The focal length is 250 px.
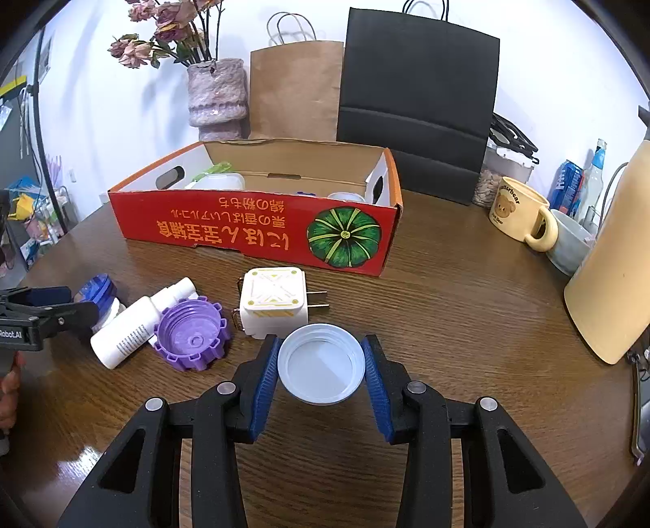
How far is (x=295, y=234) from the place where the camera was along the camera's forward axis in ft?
0.659

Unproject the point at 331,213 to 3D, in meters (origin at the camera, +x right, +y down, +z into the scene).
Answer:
(0.008, -0.046, 0.181)

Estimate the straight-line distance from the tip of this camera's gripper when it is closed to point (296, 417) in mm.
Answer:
47

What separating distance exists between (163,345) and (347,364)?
0.117m

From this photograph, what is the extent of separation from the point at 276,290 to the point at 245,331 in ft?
0.113

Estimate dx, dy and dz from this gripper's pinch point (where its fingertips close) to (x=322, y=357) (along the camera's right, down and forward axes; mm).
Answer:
(0, 0, -22)

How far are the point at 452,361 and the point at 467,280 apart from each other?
0.338 feet

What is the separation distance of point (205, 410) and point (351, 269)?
17.1 centimetres

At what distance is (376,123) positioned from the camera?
13.39 inches

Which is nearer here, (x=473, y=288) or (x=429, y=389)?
(x=429, y=389)

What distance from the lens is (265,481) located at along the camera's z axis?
3.72 inches

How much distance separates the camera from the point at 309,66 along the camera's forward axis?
1.105ft

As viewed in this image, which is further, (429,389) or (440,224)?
(440,224)

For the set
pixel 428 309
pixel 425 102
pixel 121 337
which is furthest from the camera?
pixel 425 102

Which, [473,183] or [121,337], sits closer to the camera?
[121,337]

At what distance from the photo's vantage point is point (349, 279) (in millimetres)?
214

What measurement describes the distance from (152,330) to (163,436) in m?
0.120

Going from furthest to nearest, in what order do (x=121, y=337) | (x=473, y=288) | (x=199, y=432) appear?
1. (x=473, y=288)
2. (x=121, y=337)
3. (x=199, y=432)

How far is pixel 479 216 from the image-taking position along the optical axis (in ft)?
1.127

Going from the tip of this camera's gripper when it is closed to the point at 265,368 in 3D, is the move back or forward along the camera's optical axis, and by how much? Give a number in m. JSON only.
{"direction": "back", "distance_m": 0.042}

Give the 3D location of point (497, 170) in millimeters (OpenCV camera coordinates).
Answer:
(302, -180, 321)

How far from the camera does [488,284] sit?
21.9 cm

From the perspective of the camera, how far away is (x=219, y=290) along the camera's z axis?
0.196 metres

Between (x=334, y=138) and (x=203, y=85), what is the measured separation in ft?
0.938

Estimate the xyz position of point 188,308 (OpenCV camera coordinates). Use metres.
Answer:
(-0.094, 0.023, 0.157)

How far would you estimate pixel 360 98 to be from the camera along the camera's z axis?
320 mm

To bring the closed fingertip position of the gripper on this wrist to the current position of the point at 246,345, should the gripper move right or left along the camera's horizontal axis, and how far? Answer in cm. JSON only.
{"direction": "left", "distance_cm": 5.2}
